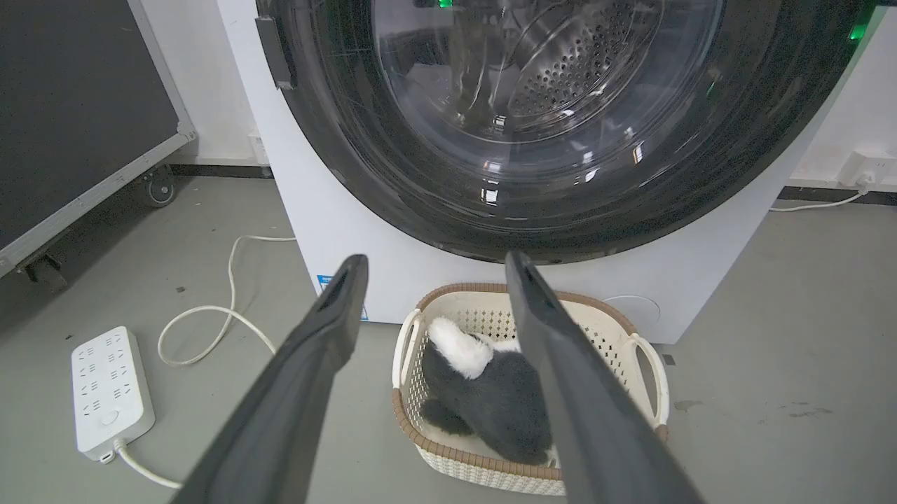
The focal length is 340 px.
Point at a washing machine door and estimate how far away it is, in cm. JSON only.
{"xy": [546, 140], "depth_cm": 40.5}
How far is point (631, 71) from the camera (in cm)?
34.9
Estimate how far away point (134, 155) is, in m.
0.875
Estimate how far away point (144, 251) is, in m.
0.864
